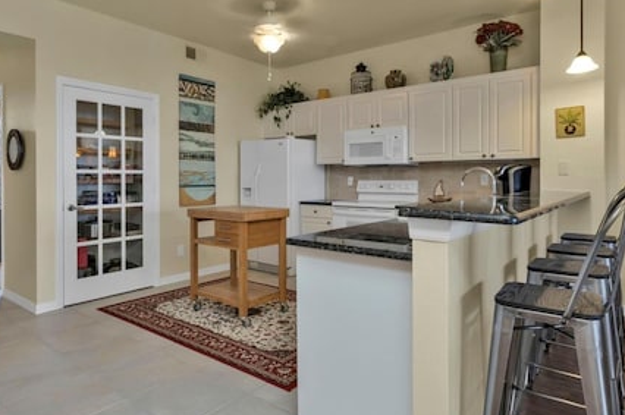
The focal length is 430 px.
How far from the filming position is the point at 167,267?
456cm

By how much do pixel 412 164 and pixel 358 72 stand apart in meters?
1.22

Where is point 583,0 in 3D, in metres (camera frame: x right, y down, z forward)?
(2.10, -1.62, 3.39)

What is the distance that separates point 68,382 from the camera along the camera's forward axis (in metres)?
2.40

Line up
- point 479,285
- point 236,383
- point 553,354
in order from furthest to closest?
point 553,354 → point 236,383 → point 479,285

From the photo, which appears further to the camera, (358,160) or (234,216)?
(358,160)

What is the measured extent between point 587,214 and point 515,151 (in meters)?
0.74

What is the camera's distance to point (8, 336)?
304cm

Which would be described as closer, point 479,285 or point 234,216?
point 479,285

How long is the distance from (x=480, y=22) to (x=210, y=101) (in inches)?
116

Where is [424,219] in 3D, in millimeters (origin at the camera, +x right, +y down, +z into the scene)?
(372, 36, 1473)

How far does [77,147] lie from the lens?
3.76 m

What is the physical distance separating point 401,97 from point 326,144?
1.04m

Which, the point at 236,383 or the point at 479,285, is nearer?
the point at 479,285

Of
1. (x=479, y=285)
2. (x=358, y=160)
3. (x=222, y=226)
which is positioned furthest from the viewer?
(x=358, y=160)

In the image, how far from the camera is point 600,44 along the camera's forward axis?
3.38 m

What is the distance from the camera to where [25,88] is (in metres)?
3.59

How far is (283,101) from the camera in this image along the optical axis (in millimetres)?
5372

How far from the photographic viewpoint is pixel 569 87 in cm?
349

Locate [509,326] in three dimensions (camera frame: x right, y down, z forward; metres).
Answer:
(0.68, 0.41, 1.57)

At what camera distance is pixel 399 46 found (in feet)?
15.6

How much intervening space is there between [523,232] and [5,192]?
14.3 feet

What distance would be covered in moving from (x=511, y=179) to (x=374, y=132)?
1728 millimetres
